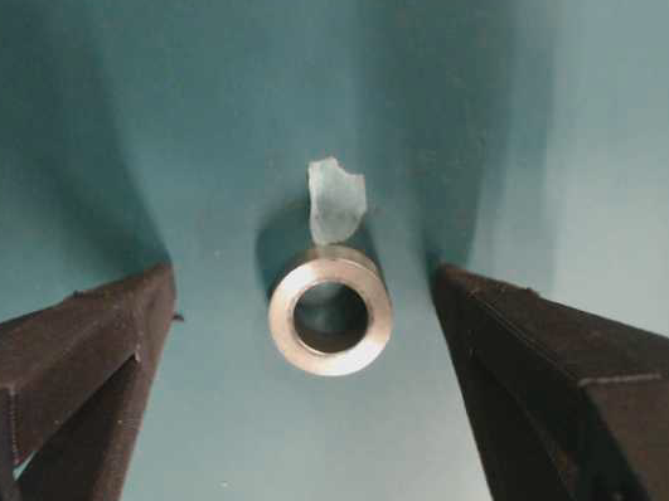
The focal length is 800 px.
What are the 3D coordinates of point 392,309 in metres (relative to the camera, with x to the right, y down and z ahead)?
(0.012, 0.012, 0.160)

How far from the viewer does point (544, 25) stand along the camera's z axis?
0.518 feet

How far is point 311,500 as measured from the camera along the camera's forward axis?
0.616 ft

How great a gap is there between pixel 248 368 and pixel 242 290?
1.8 cm

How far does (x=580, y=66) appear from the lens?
16.0 centimetres

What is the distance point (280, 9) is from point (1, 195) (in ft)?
0.225

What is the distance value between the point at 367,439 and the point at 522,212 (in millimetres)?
62

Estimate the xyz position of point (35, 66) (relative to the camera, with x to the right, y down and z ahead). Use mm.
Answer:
(-59, -36, 157)

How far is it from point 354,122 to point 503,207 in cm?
3.6

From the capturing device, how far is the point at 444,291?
16.6 cm

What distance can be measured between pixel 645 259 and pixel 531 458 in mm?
62

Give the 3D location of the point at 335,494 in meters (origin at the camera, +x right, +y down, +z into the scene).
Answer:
(0.000, 0.057, 0.187)

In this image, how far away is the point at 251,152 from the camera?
163 mm

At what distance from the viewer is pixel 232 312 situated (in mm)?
173

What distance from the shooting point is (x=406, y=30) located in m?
0.158

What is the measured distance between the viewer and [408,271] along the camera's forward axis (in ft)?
0.561

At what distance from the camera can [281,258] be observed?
169 millimetres

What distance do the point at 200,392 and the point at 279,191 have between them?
49mm
